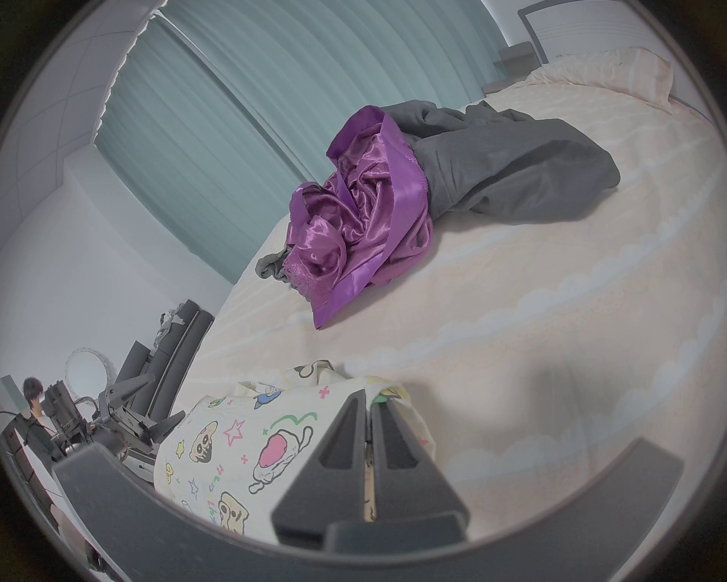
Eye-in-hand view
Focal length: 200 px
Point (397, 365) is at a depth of 5 in.
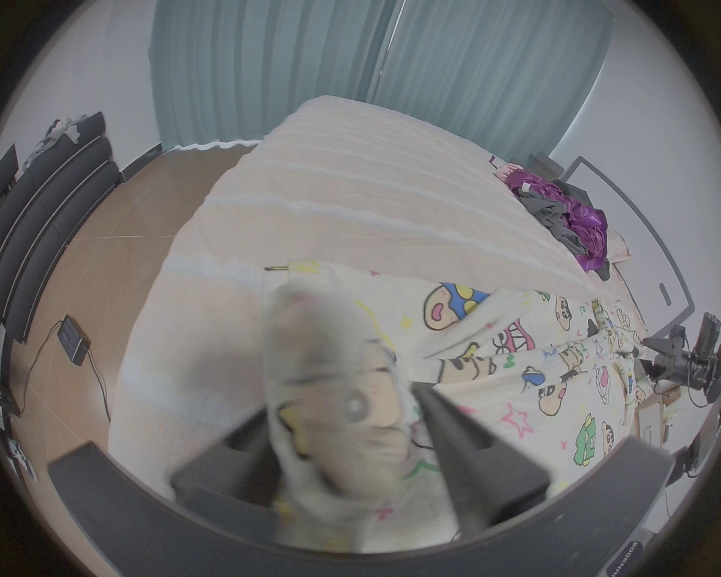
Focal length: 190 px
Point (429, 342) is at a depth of 4 in.
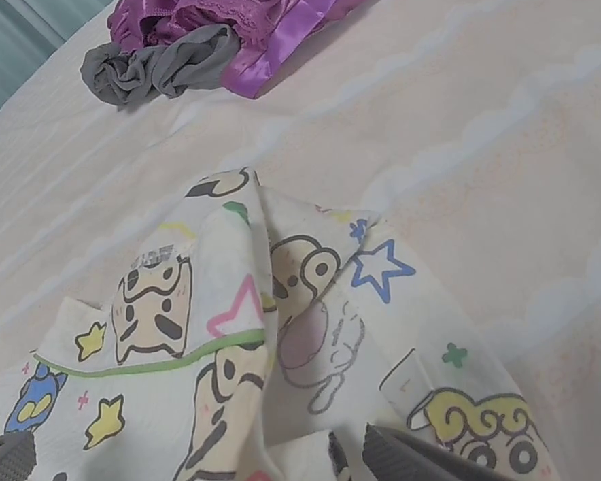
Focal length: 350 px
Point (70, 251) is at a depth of 9 in.
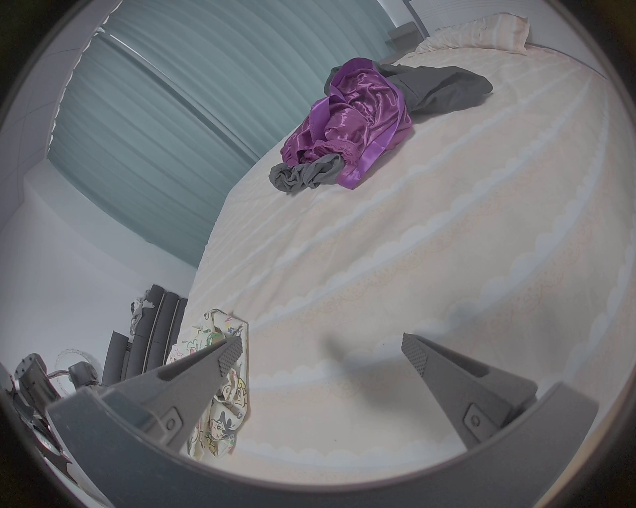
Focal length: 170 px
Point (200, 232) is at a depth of 68 in.
